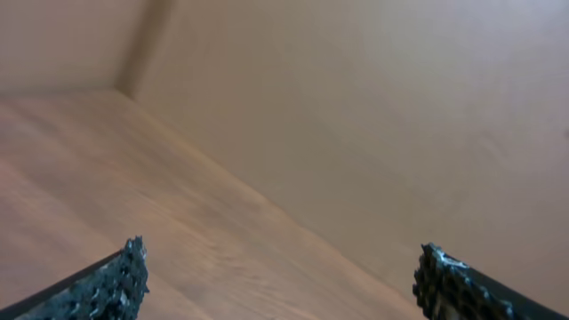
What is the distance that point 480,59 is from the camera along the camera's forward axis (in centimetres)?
57.7

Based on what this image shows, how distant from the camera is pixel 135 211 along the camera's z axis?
484 millimetres

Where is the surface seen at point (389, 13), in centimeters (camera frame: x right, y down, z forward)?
(21.5, -30.2, 59.1)

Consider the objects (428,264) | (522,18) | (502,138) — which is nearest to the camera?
(428,264)

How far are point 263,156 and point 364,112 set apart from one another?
0.877 ft

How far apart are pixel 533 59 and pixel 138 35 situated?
0.878m

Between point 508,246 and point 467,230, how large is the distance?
9.9 cm

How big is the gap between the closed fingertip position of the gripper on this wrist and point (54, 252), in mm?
402

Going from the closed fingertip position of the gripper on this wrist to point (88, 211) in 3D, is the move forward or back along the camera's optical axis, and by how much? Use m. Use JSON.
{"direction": "forward", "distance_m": 0.338}

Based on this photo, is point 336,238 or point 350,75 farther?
point 336,238

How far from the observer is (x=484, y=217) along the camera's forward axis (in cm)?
66.0

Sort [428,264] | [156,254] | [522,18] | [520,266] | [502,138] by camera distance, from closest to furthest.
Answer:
[428,264] < [156,254] < [522,18] < [502,138] < [520,266]

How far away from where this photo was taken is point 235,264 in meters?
0.516

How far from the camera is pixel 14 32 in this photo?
1.583 feet

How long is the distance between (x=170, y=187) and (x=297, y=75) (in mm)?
369

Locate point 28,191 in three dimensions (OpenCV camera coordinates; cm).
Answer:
(-36.3, 4.4, 40.4)

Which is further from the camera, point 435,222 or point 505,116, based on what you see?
point 435,222

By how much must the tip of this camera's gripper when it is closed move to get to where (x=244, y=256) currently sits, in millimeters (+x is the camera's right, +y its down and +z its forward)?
(-75, 147, 448)

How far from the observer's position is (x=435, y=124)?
0.628 meters

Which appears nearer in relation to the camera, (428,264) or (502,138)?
(428,264)

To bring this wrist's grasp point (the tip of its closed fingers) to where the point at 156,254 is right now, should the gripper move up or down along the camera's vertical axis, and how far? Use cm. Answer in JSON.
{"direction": "down", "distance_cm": 11.0}

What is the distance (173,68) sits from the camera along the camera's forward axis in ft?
2.370

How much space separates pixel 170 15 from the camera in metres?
0.690

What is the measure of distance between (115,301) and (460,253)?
0.797 m

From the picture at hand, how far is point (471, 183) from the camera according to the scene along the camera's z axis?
64.6 centimetres

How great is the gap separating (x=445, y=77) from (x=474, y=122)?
11.4cm

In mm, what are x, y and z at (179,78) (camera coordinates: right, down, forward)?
(-268, -207, 726)
